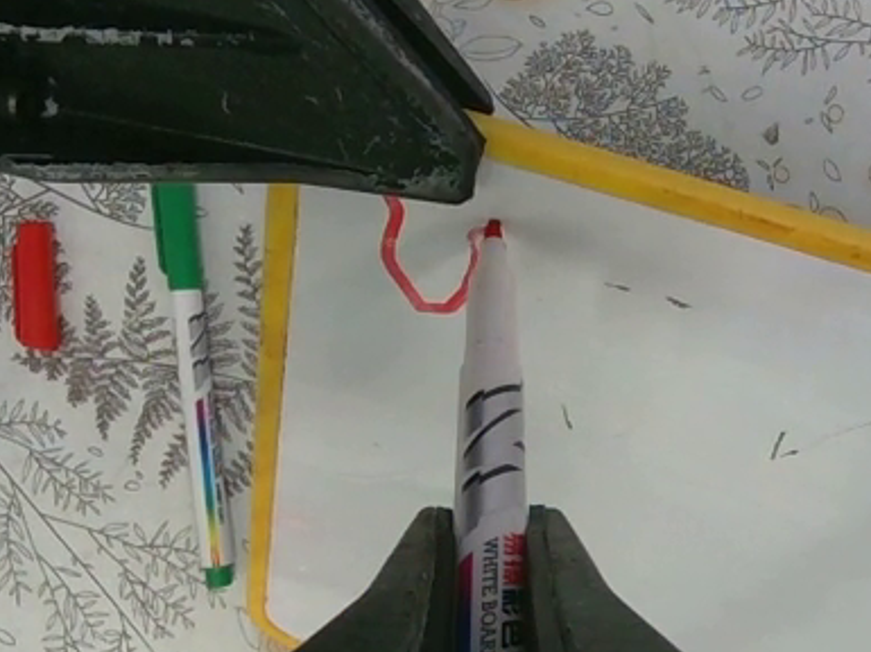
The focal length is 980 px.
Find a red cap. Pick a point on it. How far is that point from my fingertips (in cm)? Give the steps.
Where the fingertips would meet: at (490, 532), depth ≈ 14.9 cm
Red cap: at (37, 286), depth ≈ 31.9 cm
Forward = object depth − fingertip depth = 31.9 − 14.9 = 17.0 cm
Right of the fingertips ≈ -15.0 cm
Down from the fingertips ≈ -5.9 cm
Total distance = √(forward² + right² + down²) = √(17.0² + (-15.0)² + (-5.9)²) = 23.4 cm
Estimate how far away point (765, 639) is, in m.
0.275
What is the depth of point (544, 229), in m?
0.175
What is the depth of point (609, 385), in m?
0.204
